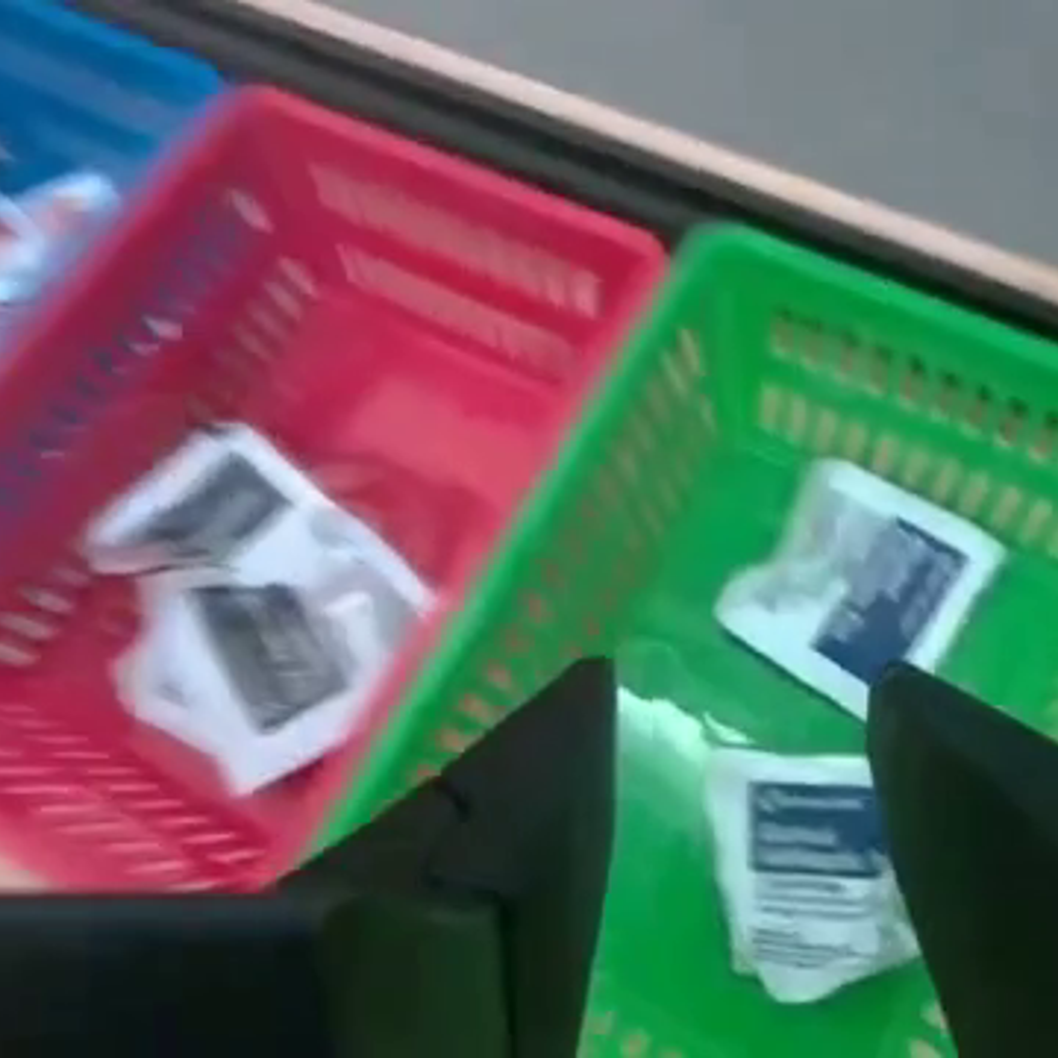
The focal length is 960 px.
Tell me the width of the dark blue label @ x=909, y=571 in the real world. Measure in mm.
Looks like 19 mm.
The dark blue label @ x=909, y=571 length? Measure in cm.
That's around 4 cm.
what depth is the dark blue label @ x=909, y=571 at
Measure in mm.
213 mm, roughly.
